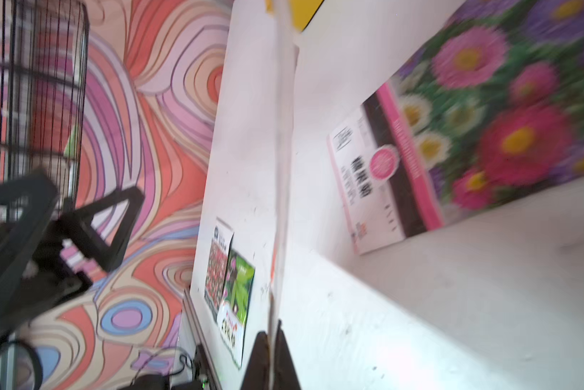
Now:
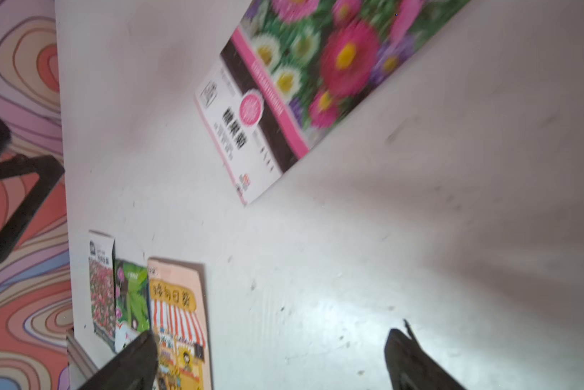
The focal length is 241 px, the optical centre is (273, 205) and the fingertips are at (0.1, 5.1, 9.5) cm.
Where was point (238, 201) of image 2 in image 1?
[350, 246]
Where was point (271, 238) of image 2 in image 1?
[378, 296]
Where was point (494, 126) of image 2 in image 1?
out of view
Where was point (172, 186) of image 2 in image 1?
[290, 208]
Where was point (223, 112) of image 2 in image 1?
[353, 159]
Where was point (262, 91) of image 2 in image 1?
[400, 150]
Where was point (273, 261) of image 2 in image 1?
[375, 318]
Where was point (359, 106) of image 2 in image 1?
[524, 199]
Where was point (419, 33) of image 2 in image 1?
out of view
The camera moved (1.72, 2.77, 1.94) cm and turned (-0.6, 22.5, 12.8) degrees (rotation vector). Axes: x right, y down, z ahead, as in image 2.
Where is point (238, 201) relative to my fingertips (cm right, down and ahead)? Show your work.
Match in image 1: (350, 246)
Lens distortion: small, but non-square pixels can throw off triangulation
Depth ~ 20.3 cm
Right of the camera = (x - centre x) * depth / focal length = (238 - 273) * 20.3 / 241 = -2.9 cm
Down from the camera = (y - centre y) * depth / focal length = (201 - 205) * 20.3 / 241 = -0.3 cm
From the fingertips = (right, down, depth) - fingertips = (-2.9, -0.3, 20.3) - (0.1, 5.1, 9.5) = (-3.0, -5.4, 10.8) cm
Would the fingertips close on that exact spot? no
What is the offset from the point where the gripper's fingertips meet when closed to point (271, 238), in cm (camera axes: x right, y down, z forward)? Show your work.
Match in image 1: (378, 296)
Lens distortion: small, but non-square pixels can throw off triangulation
Depth ~ 18.5 cm
Right of the camera = (x - centre x) * depth / focal length = (271 - 273) * 18.5 / 241 = -0.2 cm
Down from the camera = (y - centre y) * depth / focal length = (238 - 205) * 18.5 / 241 = 2.5 cm
From the fingertips = (right, down, depth) - fingertips = (-0.2, 2.5, 18.5) - (0.1, 5.1, 9.5) = (-0.3, -2.6, 9.0) cm
Would the fingertips close on that exact spot? no
